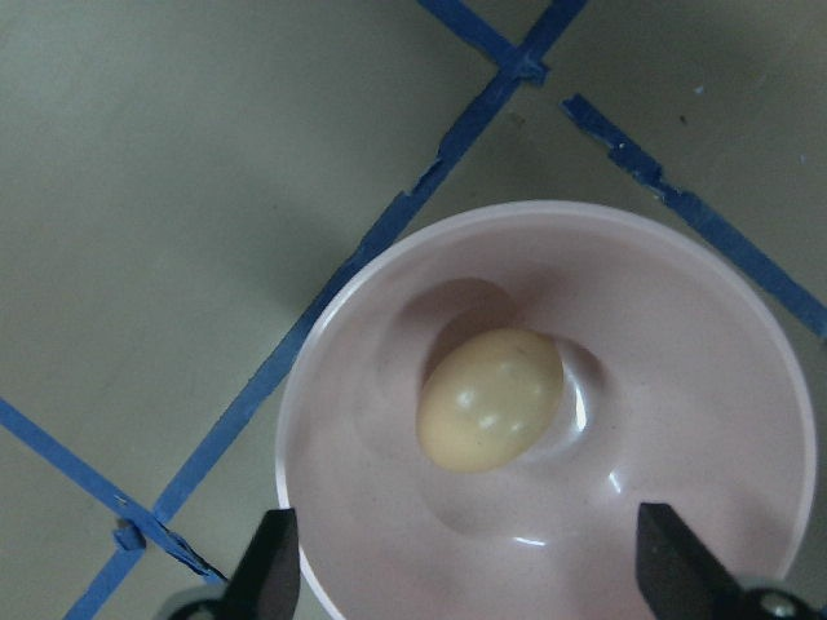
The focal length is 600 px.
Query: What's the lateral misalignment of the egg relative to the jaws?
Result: 0.011 m right.
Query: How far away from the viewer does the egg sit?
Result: 0.193 m.
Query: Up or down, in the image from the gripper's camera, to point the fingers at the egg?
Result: Up.
